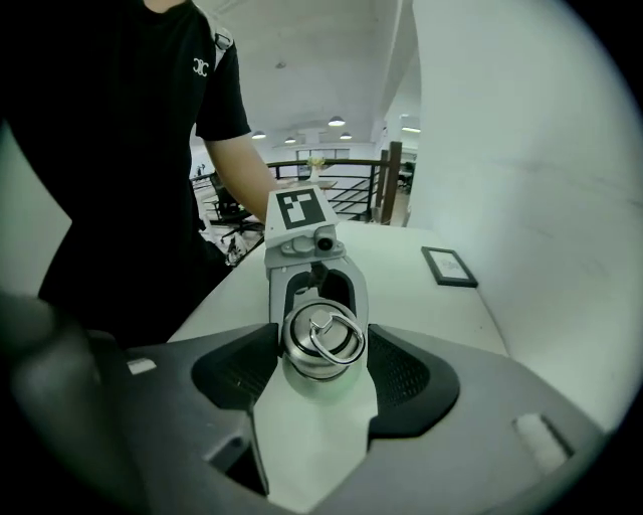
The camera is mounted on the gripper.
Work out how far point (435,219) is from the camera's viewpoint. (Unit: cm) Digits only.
50.5
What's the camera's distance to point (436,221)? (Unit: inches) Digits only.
19.6
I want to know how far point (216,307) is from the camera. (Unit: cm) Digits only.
25.2
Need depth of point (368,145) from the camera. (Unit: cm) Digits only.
392.6
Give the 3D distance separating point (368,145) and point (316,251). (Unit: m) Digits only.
5.193
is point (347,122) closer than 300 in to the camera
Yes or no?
yes
